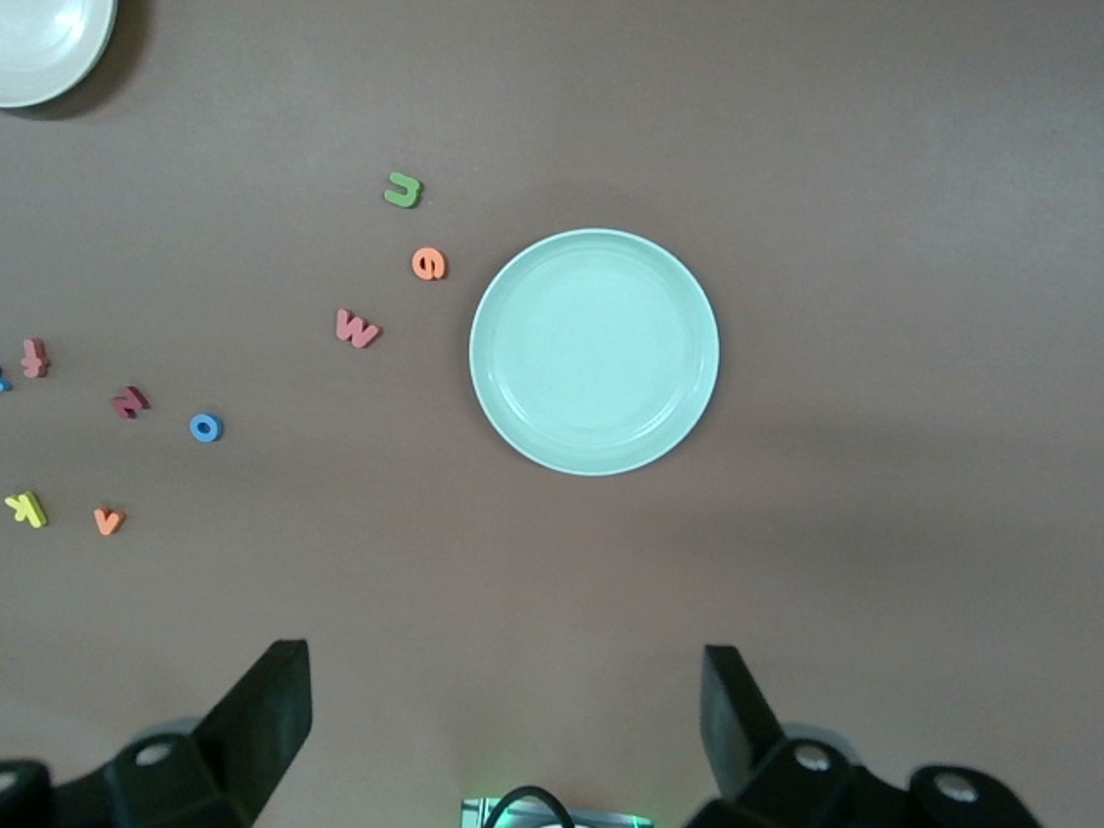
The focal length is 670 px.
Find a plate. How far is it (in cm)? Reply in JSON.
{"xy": [595, 349], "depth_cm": 55.1}
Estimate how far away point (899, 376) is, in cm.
54.9
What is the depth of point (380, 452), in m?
0.587
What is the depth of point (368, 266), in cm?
54.8
